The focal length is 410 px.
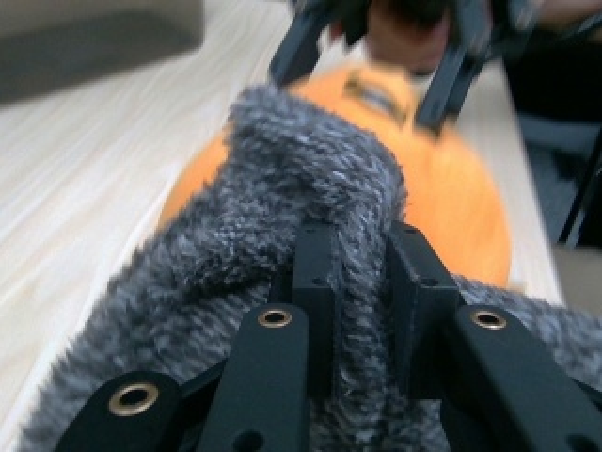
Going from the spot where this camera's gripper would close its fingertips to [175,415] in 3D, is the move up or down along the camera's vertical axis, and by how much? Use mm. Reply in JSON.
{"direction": "down", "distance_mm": 19}

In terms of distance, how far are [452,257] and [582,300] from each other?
0.919 feet

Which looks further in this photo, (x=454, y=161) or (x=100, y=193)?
(x=100, y=193)

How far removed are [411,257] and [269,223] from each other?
0.03 m

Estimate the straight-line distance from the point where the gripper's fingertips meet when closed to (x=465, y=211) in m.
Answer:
0.04

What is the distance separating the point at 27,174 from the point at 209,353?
0.23m

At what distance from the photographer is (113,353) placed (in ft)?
0.28

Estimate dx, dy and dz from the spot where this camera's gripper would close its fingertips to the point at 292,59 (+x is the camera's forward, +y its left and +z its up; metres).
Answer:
(0.068, 0.018, 0.081)

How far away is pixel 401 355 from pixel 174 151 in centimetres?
23.5

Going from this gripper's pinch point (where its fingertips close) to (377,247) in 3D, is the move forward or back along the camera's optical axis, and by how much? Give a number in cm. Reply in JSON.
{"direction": "back", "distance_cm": 2.3}

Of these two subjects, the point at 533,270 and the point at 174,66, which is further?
the point at 174,66

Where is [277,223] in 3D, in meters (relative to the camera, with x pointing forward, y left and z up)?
(0.091, 0.005, 0.001)

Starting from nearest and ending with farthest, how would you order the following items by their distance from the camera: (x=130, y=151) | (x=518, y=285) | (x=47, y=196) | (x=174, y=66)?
(x=518, y=285) → (x=47, y=196) → (x=130, y=151) → (x=174, y=66)

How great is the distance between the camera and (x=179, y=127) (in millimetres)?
295

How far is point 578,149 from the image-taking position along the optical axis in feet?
4.35

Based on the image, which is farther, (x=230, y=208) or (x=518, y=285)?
(x=518, y=285)

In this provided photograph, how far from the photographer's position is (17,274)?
0.20 m

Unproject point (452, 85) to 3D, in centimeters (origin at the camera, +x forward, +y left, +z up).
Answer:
(15.7, -6.0, 5.5)

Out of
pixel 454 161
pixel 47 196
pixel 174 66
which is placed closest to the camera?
pixel 454 161

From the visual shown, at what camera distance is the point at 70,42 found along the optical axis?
0.995 feet

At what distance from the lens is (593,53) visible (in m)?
0.34

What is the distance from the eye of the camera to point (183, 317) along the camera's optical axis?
89 millimetres

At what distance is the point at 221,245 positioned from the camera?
86 mm

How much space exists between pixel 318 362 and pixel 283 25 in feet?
1.41

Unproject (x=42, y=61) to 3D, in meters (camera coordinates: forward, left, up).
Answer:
(0.299, 0.185, 0.118)

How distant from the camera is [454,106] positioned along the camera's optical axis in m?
0.16

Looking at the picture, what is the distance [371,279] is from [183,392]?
1.70 inches
